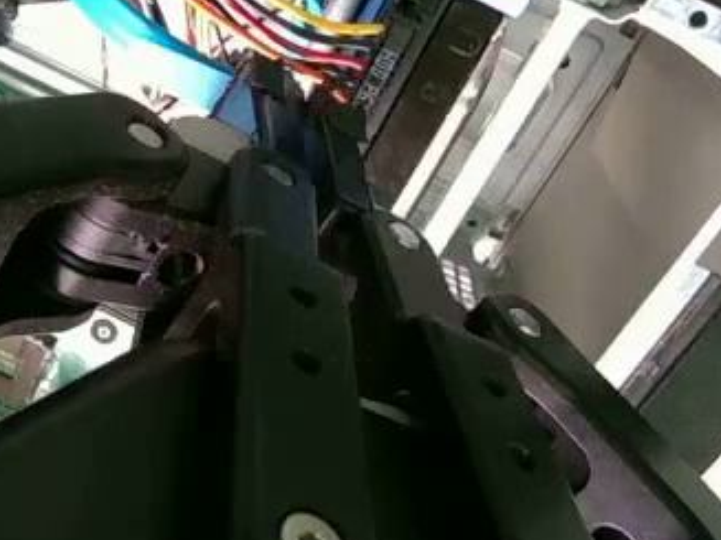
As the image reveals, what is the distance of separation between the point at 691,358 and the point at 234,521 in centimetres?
12.9

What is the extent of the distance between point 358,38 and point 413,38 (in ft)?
0.034

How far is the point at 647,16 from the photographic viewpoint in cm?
16.2

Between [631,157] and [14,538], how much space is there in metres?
0.240

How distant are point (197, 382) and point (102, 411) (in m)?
0.012

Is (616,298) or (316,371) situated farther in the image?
(616,298)

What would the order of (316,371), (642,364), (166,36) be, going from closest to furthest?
(316,371) → (166,36) → (642,364)

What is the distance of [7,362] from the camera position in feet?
1.232

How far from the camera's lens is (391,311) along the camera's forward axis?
11.4 centimetres

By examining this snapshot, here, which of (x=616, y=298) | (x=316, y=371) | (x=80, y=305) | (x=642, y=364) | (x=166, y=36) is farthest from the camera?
(x=616, y=298)

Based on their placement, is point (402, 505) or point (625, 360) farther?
point (625, 360)

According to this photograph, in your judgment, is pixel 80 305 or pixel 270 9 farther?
pixel 270 9

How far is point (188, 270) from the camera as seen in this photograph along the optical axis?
116 millimetres

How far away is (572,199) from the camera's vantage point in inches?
12.15

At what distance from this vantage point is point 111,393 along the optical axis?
78mm

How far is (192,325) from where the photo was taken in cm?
9.8

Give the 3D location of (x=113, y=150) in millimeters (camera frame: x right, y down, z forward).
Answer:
(-30, -14, 103)

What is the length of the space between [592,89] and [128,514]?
0.288 meters

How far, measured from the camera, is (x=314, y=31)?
161mm

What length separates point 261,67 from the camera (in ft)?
0.497

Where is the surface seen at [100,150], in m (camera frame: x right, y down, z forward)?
(-0.031, -0.014, 0.101)

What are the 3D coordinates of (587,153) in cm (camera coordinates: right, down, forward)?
(7.7, -4.1, 31.2)

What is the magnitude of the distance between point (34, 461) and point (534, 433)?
5.1cm
